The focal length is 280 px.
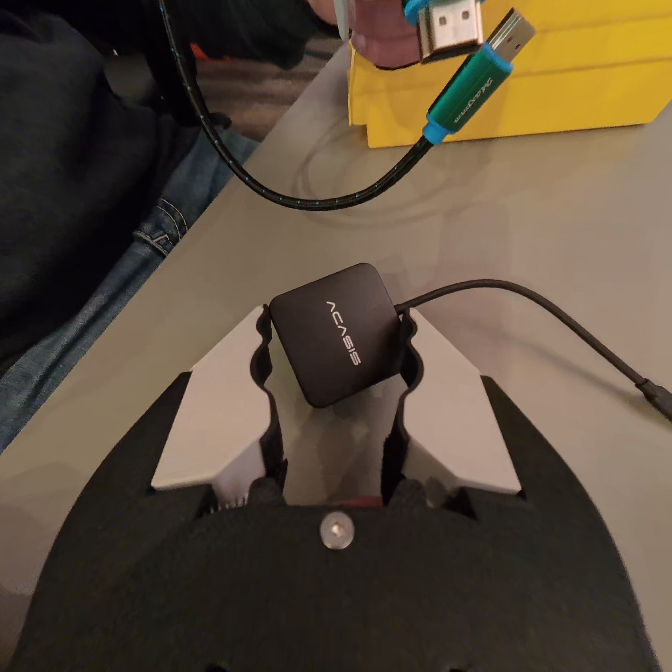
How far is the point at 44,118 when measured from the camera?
188mm

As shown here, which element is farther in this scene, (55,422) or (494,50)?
(55,422)

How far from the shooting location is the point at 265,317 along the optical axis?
0.123m

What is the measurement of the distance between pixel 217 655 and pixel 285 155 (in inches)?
14.44

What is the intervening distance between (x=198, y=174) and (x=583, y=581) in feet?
1.249

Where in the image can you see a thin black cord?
[545,301]

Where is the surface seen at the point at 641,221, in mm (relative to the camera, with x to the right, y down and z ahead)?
(233, -87, 215)

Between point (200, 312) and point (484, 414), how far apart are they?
20.6 centimetres

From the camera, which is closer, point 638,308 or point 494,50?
point 494,50

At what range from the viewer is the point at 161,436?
0.228ft

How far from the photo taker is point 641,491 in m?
0.135

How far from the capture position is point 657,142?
0.257 m

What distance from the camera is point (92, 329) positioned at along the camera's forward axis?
23.7cm

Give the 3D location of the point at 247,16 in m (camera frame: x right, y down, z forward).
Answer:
(-0.068, -0.246, 0.217)

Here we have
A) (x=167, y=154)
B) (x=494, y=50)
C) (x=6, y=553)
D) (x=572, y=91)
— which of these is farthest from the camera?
(x=167, y=154)

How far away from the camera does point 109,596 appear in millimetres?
42

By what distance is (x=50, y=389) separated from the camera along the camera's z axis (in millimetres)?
224

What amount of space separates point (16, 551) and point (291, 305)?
7.74 inches

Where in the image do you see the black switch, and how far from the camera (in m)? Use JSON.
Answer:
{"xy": [334, 333], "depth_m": 0.135}
